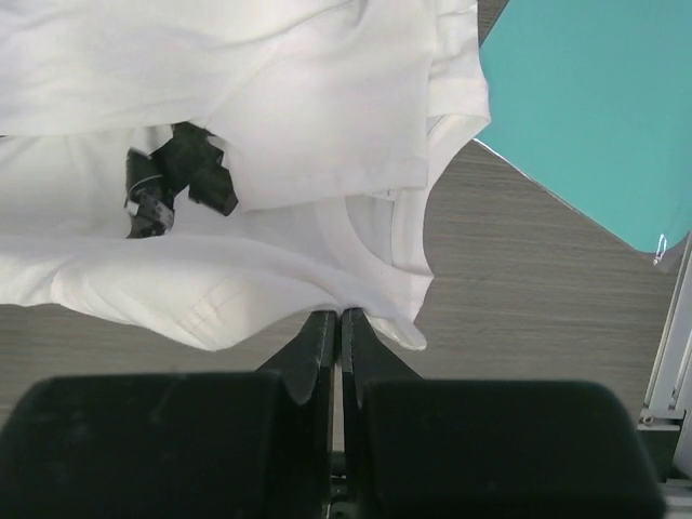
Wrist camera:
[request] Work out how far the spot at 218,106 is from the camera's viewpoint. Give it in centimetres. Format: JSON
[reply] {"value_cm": 32.7}
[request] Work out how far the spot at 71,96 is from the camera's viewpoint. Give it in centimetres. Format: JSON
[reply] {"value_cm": 32.0}
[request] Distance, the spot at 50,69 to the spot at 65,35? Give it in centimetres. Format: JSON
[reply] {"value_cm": 2.8}
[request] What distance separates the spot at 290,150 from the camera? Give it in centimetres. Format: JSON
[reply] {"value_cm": 34.4}
